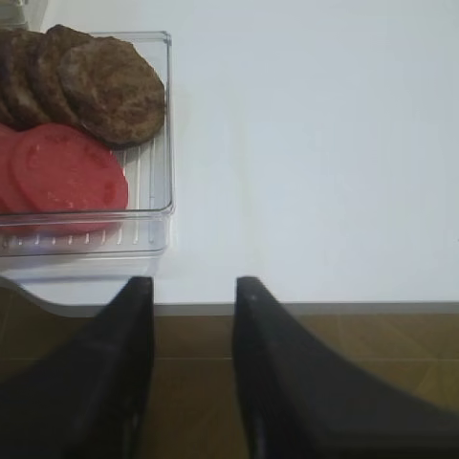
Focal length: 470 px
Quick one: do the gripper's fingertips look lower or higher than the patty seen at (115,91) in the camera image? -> Lower
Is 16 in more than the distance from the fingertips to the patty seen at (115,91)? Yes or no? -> Yes
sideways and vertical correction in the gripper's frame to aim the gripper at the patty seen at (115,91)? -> 2.3 in to the left and 1.0 in up
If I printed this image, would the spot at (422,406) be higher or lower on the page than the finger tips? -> Lower
